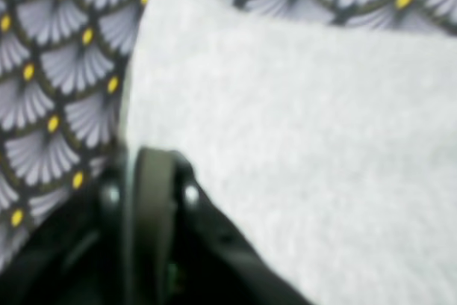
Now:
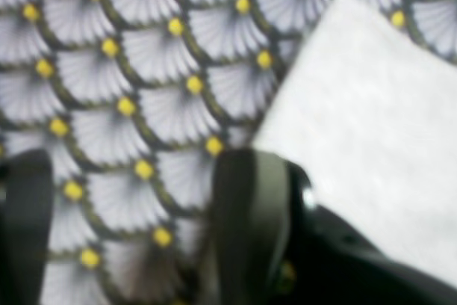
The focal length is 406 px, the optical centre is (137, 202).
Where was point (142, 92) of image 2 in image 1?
[7, 144]
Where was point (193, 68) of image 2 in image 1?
[50, 108]
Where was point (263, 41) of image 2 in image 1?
[110, 68]
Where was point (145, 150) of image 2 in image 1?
[15, 198]
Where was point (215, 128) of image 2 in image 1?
[77, 162]
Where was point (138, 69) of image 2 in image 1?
[0, 122]
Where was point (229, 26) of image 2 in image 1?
[78, 61]
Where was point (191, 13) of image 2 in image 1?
[42, 57]
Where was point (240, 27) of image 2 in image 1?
[88, 59]
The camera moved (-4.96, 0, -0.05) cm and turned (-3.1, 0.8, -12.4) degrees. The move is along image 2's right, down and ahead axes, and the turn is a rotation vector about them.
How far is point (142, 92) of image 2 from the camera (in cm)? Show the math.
Same point in image 1: (7, 144)
Lens distortion: small
With the camera's turn undone = (7, 144) rotated by (3.1, -0.8, 12.4) degrees = (17, 94)
Parallax in x = 17 - 142 = -125 px
Pixels from centre = 17 - 137 = -120 px
Depth = (focal length * move right - pixels from centre * move ahead) / parallax = (406 * (-4.96) - (-120) * (-0.05)) / (-125) = (-2013.76 - 6) / (-125) = -2019.76 / (-125) = 16.2 cm
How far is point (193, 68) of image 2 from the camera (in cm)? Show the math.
Same point in image 1: (50, 108)
Lens distortion: small
With the camera's turn undone = (50, 108) rotated by (3.1, -0.8, 12.4) degrees = (68, 67)
Parallax in x = 68 - 193 = -125 px
Pixels from centre = 68 - 137 = -69 px
Depth = (focal length * move right - pixels from centre * move ahead) / parallax = (406 * (-4.96) - (-69) * (-0.05)) / (-125) = (-2013.76 - 3.45) / (-125) = -2017.21 / (-125) = 16.1 cm
